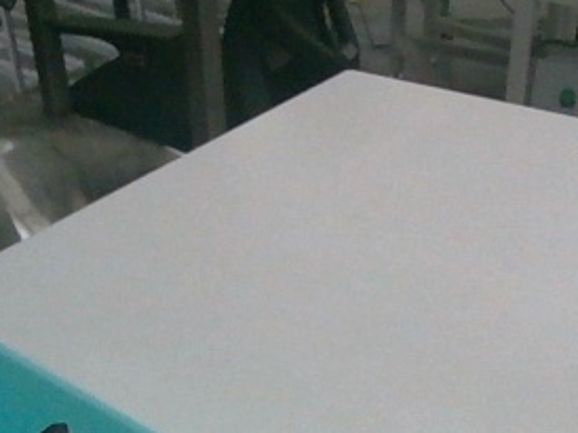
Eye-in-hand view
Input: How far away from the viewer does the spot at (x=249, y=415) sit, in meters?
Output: Depth: 0.467 m.
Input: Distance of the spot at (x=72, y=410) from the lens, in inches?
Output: I'd say 13.0 in.
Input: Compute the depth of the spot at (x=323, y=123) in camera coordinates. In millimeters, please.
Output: 839 mm or so.
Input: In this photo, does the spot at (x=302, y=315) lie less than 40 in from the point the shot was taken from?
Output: Yes
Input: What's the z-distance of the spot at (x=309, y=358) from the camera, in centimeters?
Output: It's about 51.1 cm away.
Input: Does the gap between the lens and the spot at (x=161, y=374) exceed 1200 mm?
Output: No
